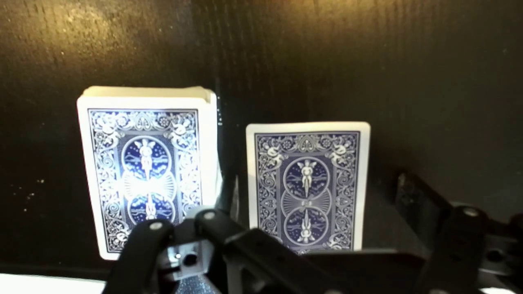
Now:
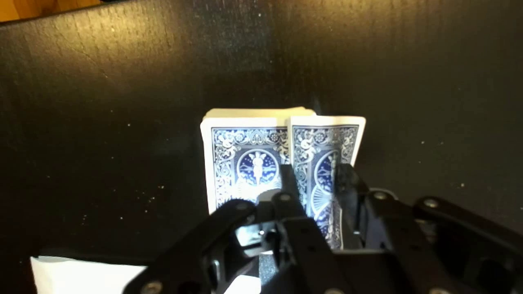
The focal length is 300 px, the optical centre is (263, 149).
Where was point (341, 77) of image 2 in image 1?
[245, 51]
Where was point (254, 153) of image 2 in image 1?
[141, 141]
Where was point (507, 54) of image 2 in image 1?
[439, 27]
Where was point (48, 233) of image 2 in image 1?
out of view
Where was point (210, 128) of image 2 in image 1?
[86, 110]
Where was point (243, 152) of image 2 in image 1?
[127, 139]
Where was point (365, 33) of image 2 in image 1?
out of view
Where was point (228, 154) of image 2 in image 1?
[110, 141]
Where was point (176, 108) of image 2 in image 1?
[50, 85]
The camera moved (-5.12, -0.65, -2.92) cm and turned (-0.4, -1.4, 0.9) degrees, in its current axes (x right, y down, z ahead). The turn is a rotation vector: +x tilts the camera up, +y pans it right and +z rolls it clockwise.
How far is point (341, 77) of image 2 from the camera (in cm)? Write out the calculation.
Same point in image 1: (245, 51)
Lens distortion: small
With the camera's turn undone = (245, 51) rotated by (0.4, 1.4, -0.9) degrees = (251, 49)
Parallax in x = 251 - 341 = -90 px
Pixels from centre = 251 - 263 = -12 px
Depth = (focal length * move right - pixels from centre * move ahead) / parallax = (300 * (-5.12) - (-12) * (-2.92)) / (-90) = (-1536 - 35.04) / (-90) = -1571.04 / (-90) = 17.5 cm
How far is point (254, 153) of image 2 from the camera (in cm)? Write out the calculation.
Same point in image 1: (141, 141)
Lens distortion: small
With the camera's turn undone = (141, 141) rotated by (0.4, 1.4, -0.9) degrees = (149, 141)
Parallax in x = 149 - 254 = -105 px
Pixels from centre = 149 - 263 = -114 px
Depth = (focal length * move right - pixels from centre * move ahead) / parallax = (300 * (-5.12) - (-114) * (-2.92)) / (-105) = (-1536 - 332.88) / (-105) = -1868.88 / (-105) = 17.8 cm
